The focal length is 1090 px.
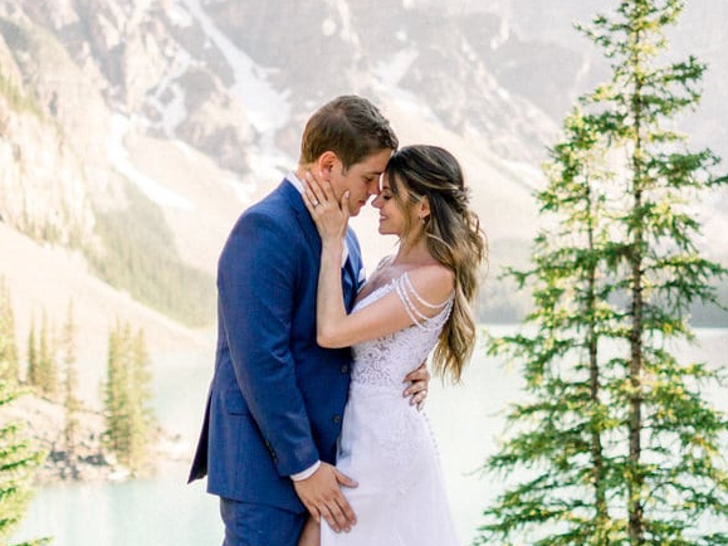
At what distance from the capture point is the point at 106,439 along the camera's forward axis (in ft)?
192

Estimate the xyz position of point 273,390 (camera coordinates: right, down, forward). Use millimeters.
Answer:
(-275, 355, 3232)

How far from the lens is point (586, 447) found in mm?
12261

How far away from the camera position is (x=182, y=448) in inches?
2401

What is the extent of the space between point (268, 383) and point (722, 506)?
9.69 m

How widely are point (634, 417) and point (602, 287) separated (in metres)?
1.54

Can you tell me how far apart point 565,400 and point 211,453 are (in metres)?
9.32

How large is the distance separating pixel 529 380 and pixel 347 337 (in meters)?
9.74

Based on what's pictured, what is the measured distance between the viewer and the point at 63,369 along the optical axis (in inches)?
2978

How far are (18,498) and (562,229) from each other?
758 centimetres

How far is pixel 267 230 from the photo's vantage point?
3.32 m

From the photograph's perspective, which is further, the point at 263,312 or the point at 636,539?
the point at 636,539

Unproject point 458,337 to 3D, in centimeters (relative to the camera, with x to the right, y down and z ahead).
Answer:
(32, 23, 374)

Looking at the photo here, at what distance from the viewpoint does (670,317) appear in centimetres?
1219

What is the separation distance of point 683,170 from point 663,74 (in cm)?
106

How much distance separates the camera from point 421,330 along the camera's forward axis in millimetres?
3598

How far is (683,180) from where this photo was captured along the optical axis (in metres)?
12.2

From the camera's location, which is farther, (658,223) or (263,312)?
(658,223)

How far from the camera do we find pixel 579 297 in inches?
504

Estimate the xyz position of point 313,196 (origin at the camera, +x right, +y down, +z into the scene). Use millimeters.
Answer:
(-162, -232, 3402)

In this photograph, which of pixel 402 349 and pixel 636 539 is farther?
pixel 636 539
